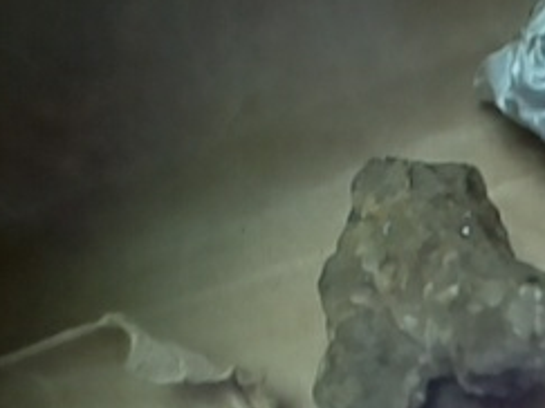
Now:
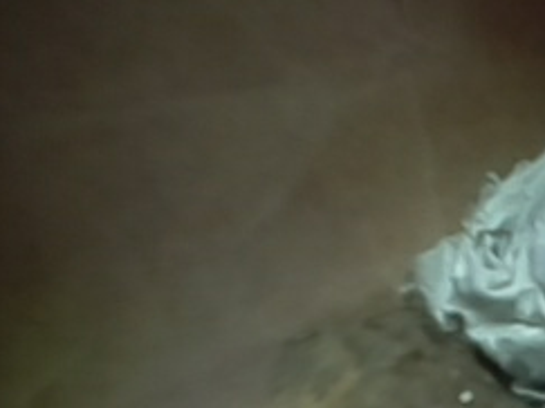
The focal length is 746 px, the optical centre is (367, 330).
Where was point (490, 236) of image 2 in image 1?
[539, 40]
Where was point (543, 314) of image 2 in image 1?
out of view
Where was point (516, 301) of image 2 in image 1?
out of view
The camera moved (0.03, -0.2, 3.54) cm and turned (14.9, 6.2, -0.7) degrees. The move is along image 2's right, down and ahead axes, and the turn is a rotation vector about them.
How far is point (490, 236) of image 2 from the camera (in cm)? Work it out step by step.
Match in image 1: (539, 40)
Lens distortion: small
Corrected for the turn = (539, 40) rotated by (-14.9, -6.2, 0.7) degrees = (450, 252)
Parallax in x = 450 - 490 = -40 px
Pixels from centre = 450 - 367 = 83 px
Depth = (focal length * move right - pixels from centre * move ahead) / parallax = (746 * 0.03 - 83 * 3.54) / (-40) = (22.38 - 293.82) / (-40) = -271.44 / (-40) = 6.8 cm
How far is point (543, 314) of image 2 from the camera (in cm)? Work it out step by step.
Match in image 1: out of view, so can't triangulate
Depth ≈ 6.2 cm
